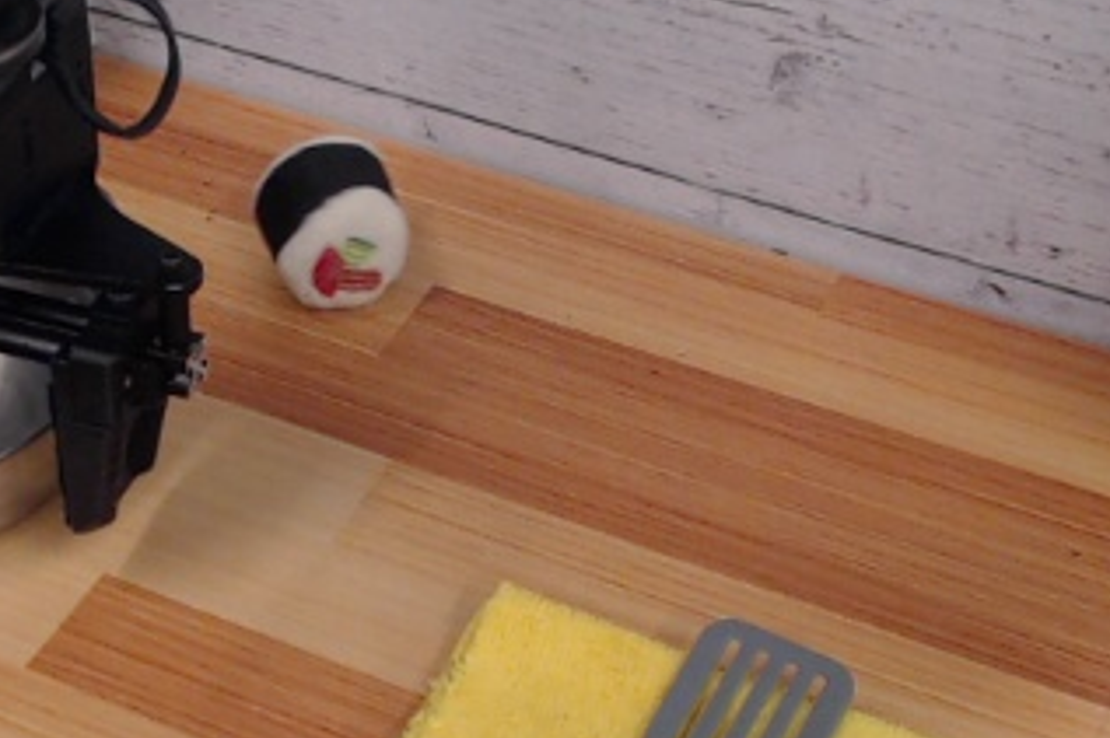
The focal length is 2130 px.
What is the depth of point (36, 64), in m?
0.411
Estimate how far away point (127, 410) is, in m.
0.431
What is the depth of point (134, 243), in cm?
42.2
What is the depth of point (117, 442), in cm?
43.3
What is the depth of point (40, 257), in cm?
41.7
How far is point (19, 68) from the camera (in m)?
0.405
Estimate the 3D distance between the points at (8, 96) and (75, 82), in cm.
2.8
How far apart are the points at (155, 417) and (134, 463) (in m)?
0.014
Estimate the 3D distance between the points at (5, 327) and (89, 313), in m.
0.022
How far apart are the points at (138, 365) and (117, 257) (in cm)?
2.3
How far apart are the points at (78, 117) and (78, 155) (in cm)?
0.8
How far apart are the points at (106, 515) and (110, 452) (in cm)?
2.0
